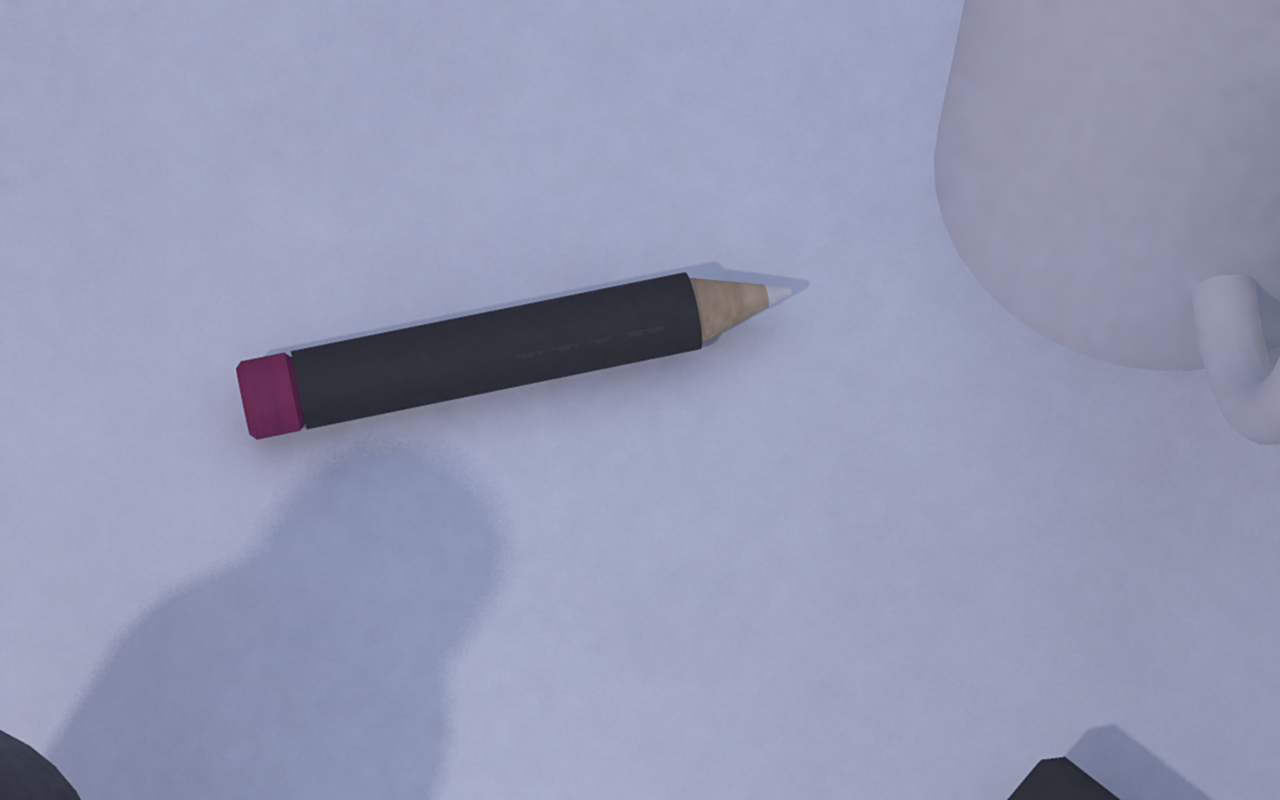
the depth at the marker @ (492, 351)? approximately 450 millimeters
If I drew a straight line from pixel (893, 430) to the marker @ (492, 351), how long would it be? approximately 67 millimeters
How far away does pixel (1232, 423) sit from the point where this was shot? approximately 423 millimeters
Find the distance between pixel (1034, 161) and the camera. approximately 430 millimeters
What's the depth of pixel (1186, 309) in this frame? approximately 445 millimeters
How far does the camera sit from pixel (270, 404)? approximately 445 millimeters
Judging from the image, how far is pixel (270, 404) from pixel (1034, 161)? approximately 125 millimeters
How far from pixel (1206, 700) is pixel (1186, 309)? approximately 62 millimeters
